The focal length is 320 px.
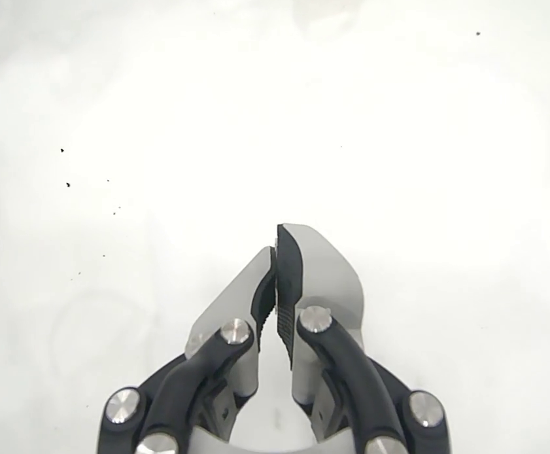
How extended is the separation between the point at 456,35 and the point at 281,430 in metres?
0.216

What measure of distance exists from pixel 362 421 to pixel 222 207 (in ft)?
0.425

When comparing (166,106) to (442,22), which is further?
(166,106)

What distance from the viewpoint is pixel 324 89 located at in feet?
0.574

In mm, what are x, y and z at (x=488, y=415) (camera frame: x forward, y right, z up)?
(128, 91, -80)

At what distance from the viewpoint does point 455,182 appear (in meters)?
0.151

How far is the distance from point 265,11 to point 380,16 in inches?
2.64

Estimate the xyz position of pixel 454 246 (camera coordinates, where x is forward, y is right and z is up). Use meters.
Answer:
(0.145, 0.082, -0.009)

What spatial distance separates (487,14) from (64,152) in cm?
26.3

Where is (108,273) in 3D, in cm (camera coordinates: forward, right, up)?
(18.0, -9.9, -2.8)

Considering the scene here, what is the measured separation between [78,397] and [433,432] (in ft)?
0.625

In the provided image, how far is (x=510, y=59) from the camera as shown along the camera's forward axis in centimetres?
15.9

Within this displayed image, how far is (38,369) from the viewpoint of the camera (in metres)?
0.179

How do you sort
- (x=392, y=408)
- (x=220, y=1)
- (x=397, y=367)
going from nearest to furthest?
(x=392, y=408) < (x=397, y=367) < (x=220, y=1)

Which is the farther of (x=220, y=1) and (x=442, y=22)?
(x=220, y=1)

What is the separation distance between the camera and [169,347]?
162mm

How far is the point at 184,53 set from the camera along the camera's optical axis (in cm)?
20.1

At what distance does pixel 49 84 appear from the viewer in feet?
0.733

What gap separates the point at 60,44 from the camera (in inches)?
9.02

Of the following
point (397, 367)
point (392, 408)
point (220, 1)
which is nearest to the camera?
point (392, 408)

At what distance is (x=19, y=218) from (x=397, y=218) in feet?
0.789

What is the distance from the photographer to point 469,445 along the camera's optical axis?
0.127 metres

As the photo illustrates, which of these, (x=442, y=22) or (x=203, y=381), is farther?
(x=442, y=22)
